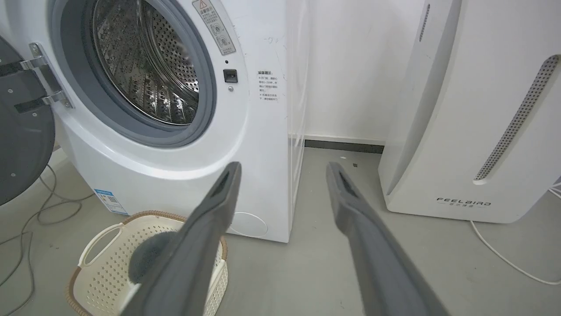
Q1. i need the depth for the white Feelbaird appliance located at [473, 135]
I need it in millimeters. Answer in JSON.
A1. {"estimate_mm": 466}

